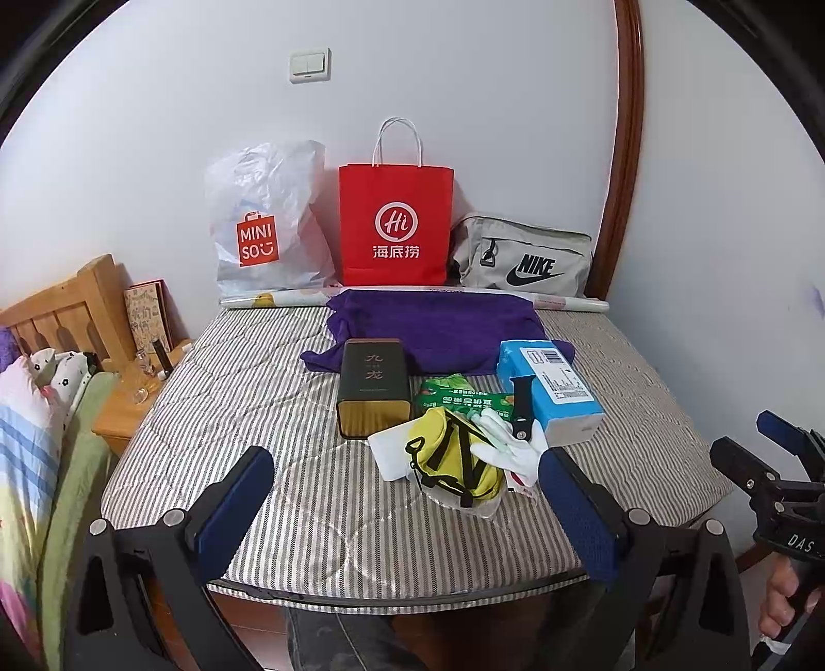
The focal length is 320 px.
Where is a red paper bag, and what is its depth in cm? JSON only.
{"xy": [395, 225], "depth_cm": 60.5}
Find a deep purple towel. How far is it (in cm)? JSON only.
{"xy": [438, 325], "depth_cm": 56.9}
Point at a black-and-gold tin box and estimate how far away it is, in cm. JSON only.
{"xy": [373, 393], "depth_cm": 33.3}
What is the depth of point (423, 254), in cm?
64.9
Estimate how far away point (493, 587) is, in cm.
22.8
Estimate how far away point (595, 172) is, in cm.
63.8
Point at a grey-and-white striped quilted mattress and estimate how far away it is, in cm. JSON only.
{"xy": [247, 393], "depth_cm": 41.1}
